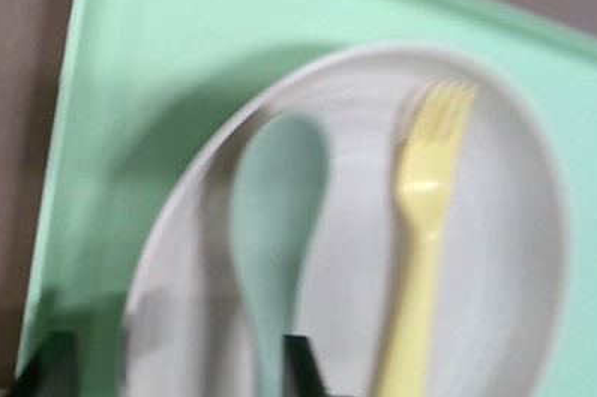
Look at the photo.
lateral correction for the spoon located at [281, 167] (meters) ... 0.03 right
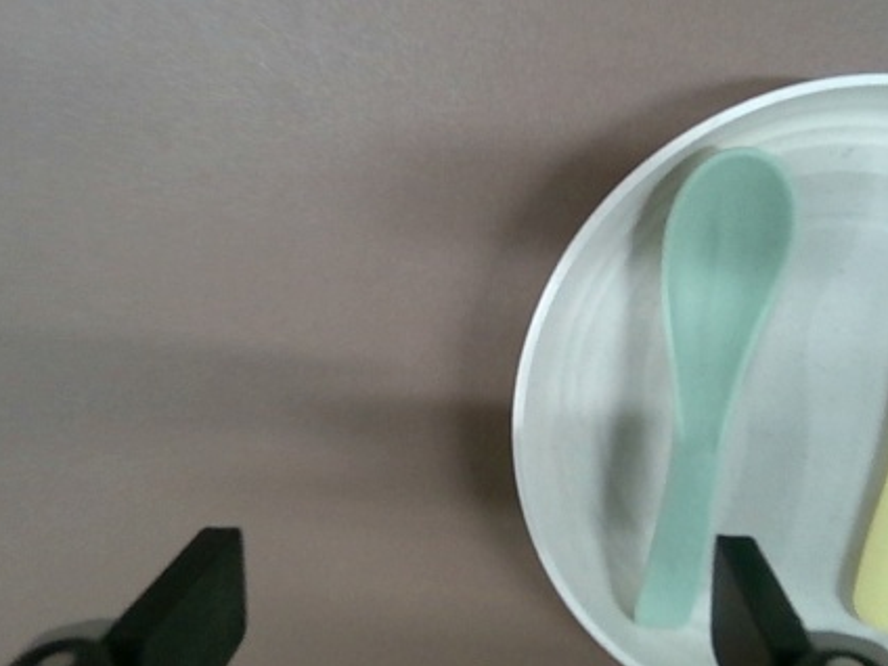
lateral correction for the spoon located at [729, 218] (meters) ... 0.07 right
